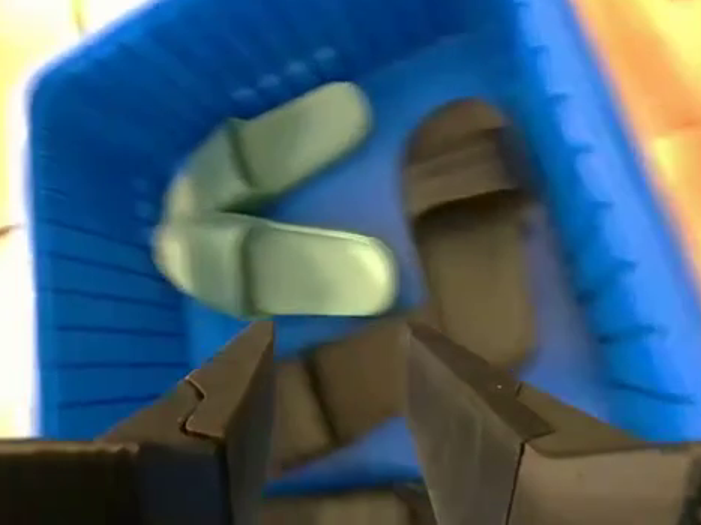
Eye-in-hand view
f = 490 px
Q1. The green slides located at (269, 255) — depth? (in inches)
A1. 19.0 in

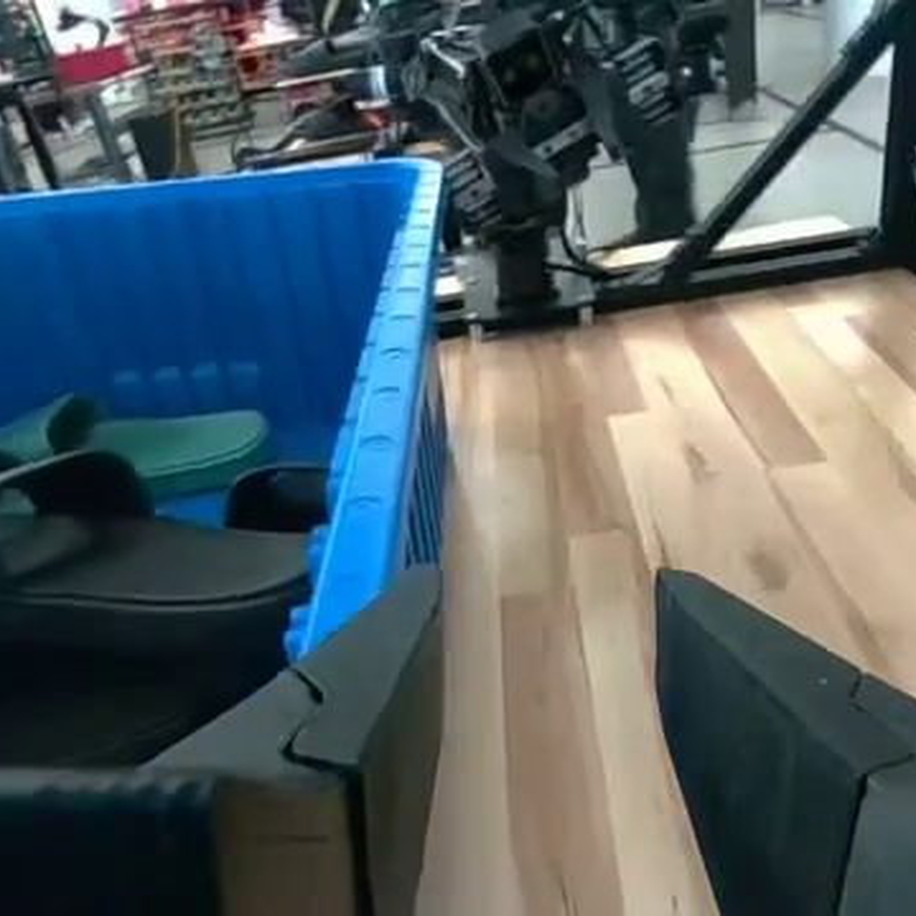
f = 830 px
Q2. The black slide located at (49, 533) — depth? (in inches)
A2. 15.4 in

